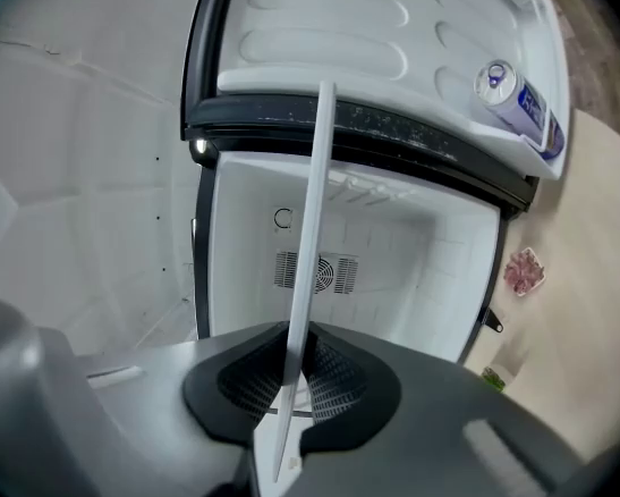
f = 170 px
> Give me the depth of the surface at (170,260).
It's 317.9 centimeters away.
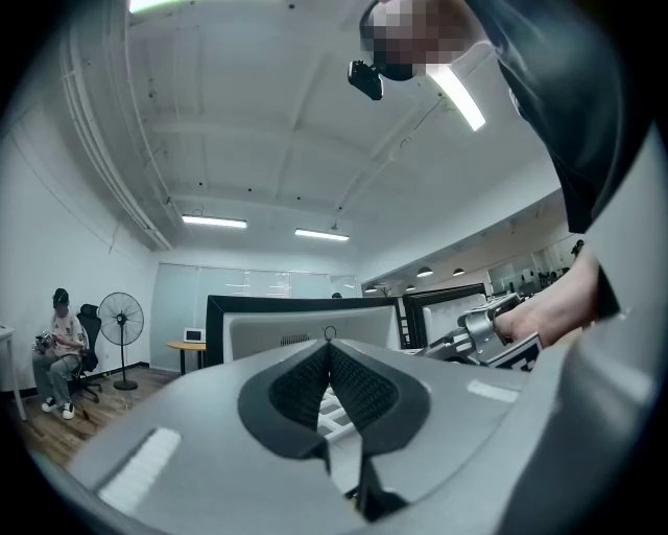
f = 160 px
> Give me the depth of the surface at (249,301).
It's 20.0 centimeters away.
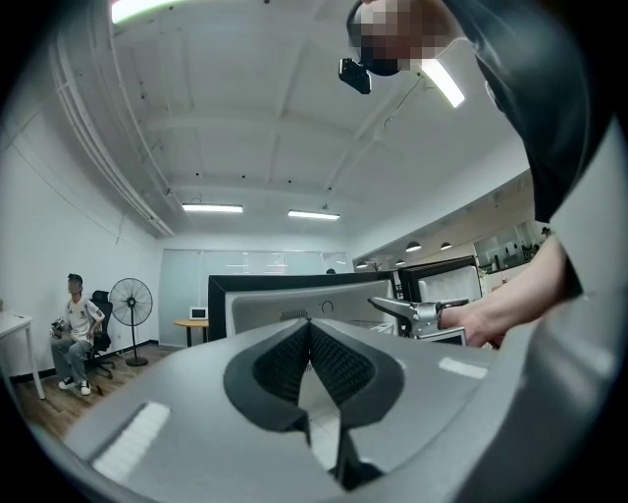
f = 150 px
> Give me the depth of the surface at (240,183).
It's 329.6 centimeters away.
